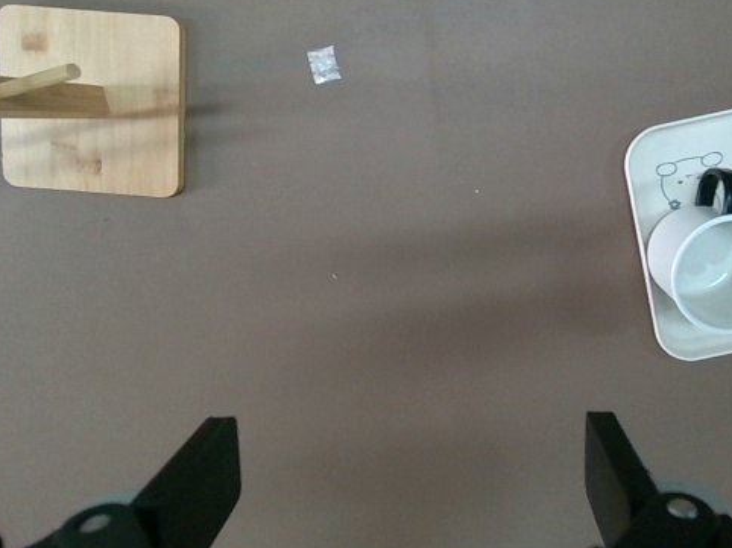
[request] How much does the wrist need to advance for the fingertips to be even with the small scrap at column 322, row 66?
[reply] around 373mm
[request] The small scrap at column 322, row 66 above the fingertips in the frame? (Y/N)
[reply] Y
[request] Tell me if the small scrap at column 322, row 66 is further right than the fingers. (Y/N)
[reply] N
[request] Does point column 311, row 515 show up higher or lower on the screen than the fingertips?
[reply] lower
